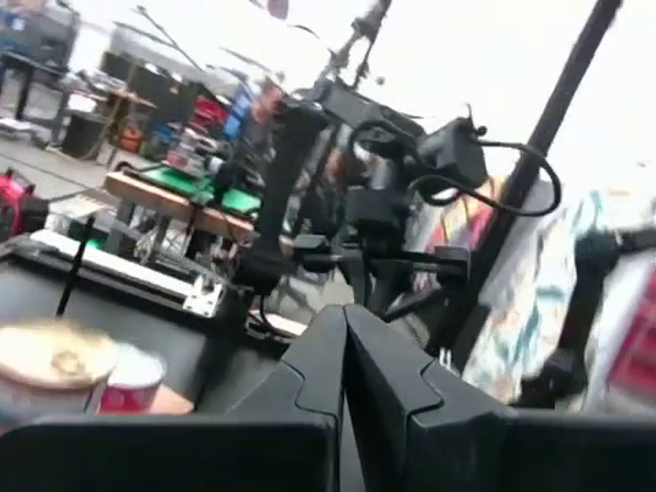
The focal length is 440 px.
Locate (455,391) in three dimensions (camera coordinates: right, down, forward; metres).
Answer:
(0.019, 0.021, 0.065)

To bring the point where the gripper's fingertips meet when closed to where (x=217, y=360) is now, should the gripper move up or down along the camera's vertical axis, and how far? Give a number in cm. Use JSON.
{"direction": "down", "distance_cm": 15.0}

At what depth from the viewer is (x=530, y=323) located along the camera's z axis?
10.135 ft

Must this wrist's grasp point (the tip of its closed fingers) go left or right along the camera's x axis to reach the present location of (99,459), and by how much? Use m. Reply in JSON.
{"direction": "left", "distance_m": 0.023}

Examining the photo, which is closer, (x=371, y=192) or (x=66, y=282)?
(x=371, y=192)

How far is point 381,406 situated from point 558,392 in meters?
0.90

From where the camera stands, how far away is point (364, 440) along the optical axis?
84 mm

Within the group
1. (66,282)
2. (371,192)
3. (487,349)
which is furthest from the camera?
(487,349)

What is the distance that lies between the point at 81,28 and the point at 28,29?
1.926 ft

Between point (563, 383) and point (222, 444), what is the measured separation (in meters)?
0.92

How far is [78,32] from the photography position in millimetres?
4549

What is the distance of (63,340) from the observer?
0.32 metres

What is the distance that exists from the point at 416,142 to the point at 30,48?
221.75 inches

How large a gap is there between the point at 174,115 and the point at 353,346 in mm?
5088

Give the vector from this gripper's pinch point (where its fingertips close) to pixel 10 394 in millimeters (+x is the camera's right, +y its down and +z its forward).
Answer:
(-211, 76, 164)

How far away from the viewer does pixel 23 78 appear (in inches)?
182.38

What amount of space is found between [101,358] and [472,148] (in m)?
0.39

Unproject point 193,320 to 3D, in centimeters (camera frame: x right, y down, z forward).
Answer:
(-22.8, 12.6, 73.5)

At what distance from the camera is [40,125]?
185.79 inches

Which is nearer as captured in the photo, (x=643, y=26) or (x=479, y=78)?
(x=643, y=26)

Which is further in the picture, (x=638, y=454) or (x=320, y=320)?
(x=320, y=320)

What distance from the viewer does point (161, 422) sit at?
0.114ft

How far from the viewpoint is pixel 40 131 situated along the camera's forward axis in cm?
472.1

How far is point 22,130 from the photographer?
184.90 inches

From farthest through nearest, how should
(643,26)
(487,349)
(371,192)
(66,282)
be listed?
(487,349)
(643,26)
(66,282)
(371,192)

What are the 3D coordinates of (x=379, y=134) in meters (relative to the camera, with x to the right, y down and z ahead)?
(0.056, -0.124, 0.500)

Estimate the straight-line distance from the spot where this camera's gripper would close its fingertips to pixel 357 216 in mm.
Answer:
357
